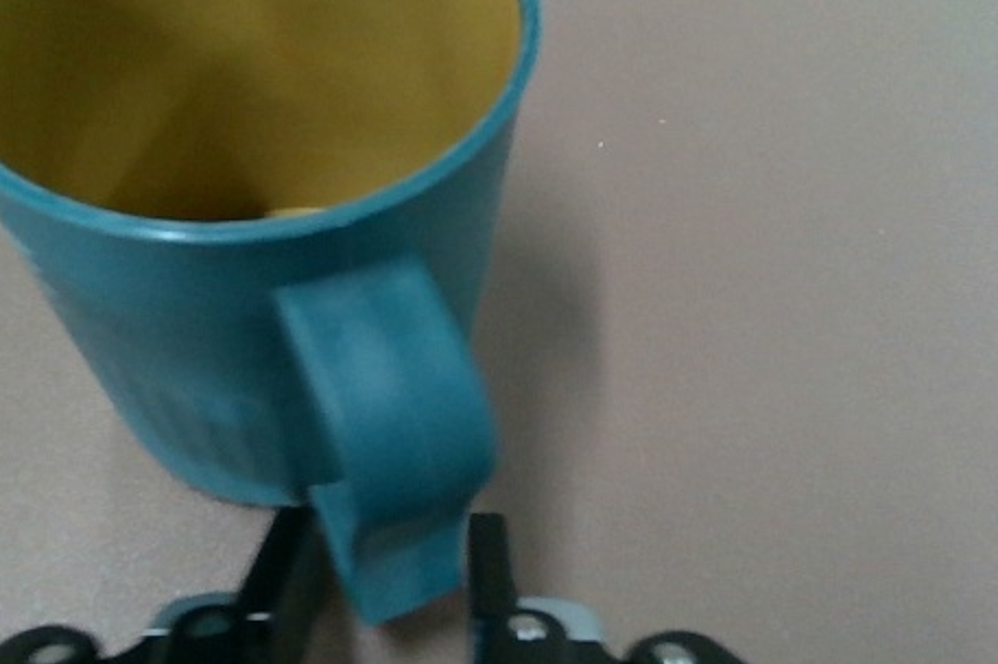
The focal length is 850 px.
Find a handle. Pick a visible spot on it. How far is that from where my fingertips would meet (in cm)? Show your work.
Where the fingertips would meet: pixel (392, 559), depth ≈ 16.4 cm
Handle: pixel (378, 344), depth ≈ 10.0 cm
Forward = object depth − fingertip depth = 10.0 − 16.4 = -6.4 cm
Right of the fingertips ≈ 0.2 cm
Down from the fingertips ≈ -5.0 cm
Straight-line distance = √(forward² + right² + down²) = √((-6.4)² + 0.2² + (-5.0)²) = 8.1 cm
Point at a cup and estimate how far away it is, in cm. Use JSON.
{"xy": [223, 64], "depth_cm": 16.2}
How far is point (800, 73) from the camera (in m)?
0.252
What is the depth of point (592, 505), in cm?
16.8
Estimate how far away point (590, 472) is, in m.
0.172
